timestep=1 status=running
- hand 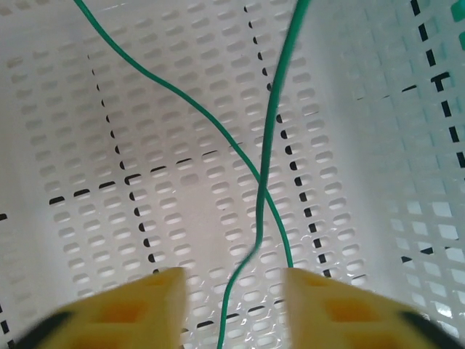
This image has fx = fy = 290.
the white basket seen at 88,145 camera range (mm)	170
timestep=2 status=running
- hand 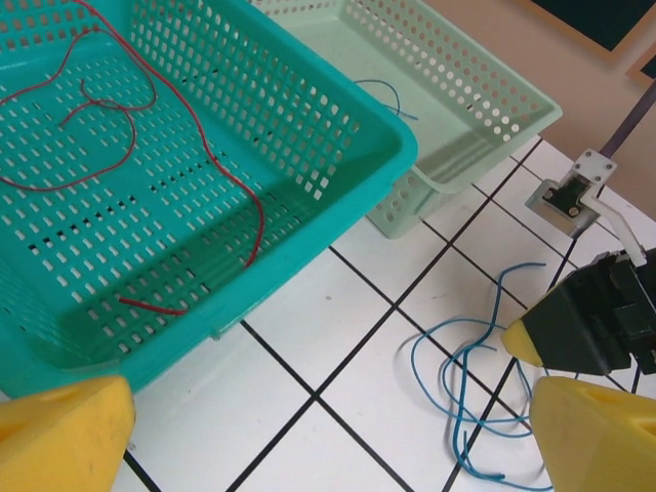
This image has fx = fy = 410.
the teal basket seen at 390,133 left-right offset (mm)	right by 42
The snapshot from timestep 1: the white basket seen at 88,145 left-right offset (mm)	left by 87
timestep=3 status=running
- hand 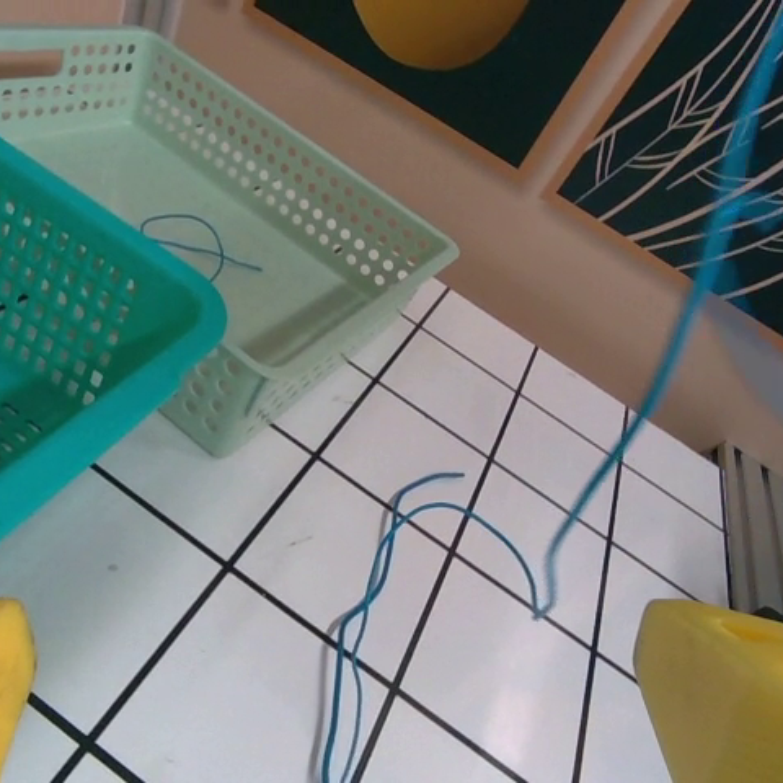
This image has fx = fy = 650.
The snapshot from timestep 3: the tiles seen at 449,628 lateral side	right
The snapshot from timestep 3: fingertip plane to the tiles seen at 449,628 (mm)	187
